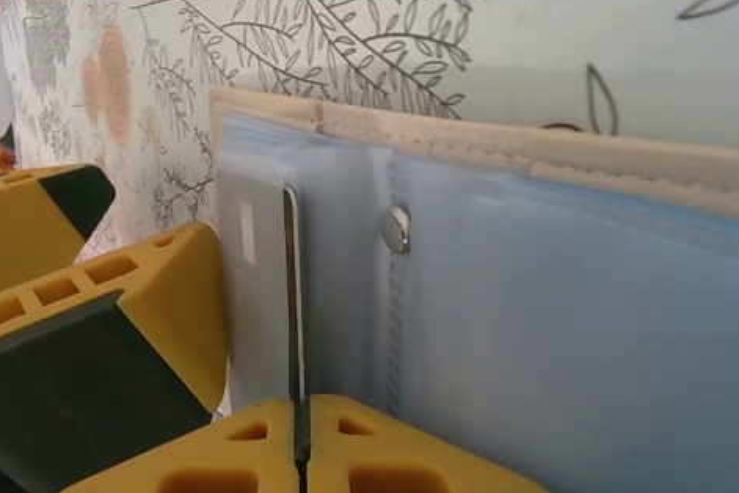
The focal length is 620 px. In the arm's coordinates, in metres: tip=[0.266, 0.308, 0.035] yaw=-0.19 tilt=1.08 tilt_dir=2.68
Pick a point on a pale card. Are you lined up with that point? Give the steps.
Pale card: pixel (280, 284)
Where the gripper would land if lowered straight down: (389, 401)
Gap right in the image ≈ -0.023 m
Gap up in the image ≈ 0.015 m
Image right, in the arm's axes = (cos(yaw), sin(yaw)) = (cos(-0.19), sin(-0.19)) = (0.982, -0.189)
Image up, in the arm's axes = (-sin(yaw), cos(yaw)) = (0.189, 0.982)
Move = gap right × image right + gap up × image up = -0.023 × (0.982, -0.189) + 0.015 × (0.189, 0.982) = (-0.020, 0.019) m
New position = tip + move = (0.266, 0.308) + (-0.020, 0.019) = (0.246, 0.327) m
Distance to move = √((-0.020)² + 0.019²) = 0.028 m
Lined up (within 0.02 m)? 0.028 ≥ 0.02, so no
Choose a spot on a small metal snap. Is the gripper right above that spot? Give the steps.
Small metal snap: pixel (396, 231)
Where the gripper would land if lowered straight down: (389, 401)
Gap right in the image ≈ -0.001 m
Gap up in the image ≈ 0.029 m
Image right, in the arm's axes = (cos(yaw), sin(yaw)) = (cos(-0.19), sin(-0.19)) = (0.982, -0.189)
Image up, in the arm's axes = (-sin(yaw), cos(yaw)) = (0.189, 0.982)
Move = gap right × image right + gap up × image up = -0.001 × (0.982, -0.189) + 0.029 × (0.189, 0.982) = (0.004, 0.029) m
New position = tip + move = (0.266, 0.308) + (0.004, 0.029) = (0.270, 0.337) m
Distance to move = √(0.004² + 0.029²) = 0.029 m
Lined up (within 0.02 m)? 0.029 ≥ 0.02, so no
